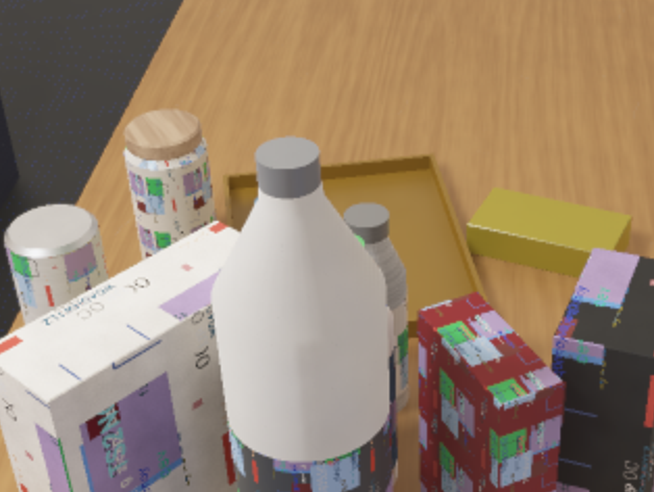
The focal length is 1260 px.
Input: i need the depth for the spot at (x=228, y=361)
Answer in a sentence.
Output: The depth of the spot at (x=228, y=361) is 63.0 cm.
Input: What depth would a depth sensor at the camera report for the spot at (x=627, y=386)? Answer in a sentence.
Output: From where the picture was taken, the spot at (x=627, y=386) is about 69.8 cm away.
Input: depth from camera for the spot at (x=5, y=478)
Answer in a sentence.
Output: Relative to the camera, the spot at (x=5, y=478) sits at a depth of 86.6 cm.
Input: Estimate depth: the spot at (x=459, y=336). Answer in a sentence.
Output: The camera depth at the spot at (x=459, y=336) is 70.5 cm.
Input: Between the box seen at (x=544, y=232) and the spot at (x=405, y=405), what's the distance? Answer in a sentence.
Output: The box seen at (x=544, y=232) and the spot at (x=405, y=405) are 21.5 cm apart.
Input: So how far is the spot at (x=459, y=336) from the spot at (x=627, y=386)? Answer in a sentence.
Output: The spot at (x=459, y=336) and the spot at (x=627, y=386) sit about 9.8 cm from each other.
Input: In this photo, does the box seen at (x=544, y=232) lie less than 200 cm from the point the shot was taken from? (Y/N)
Output: Y
Input: Please report the distance between the lens and the spot at (x=398, y=215). Answer in a sentence.
Output: The picture puts the spot at (x=398, y=215) at a depth of 110.8 cm.
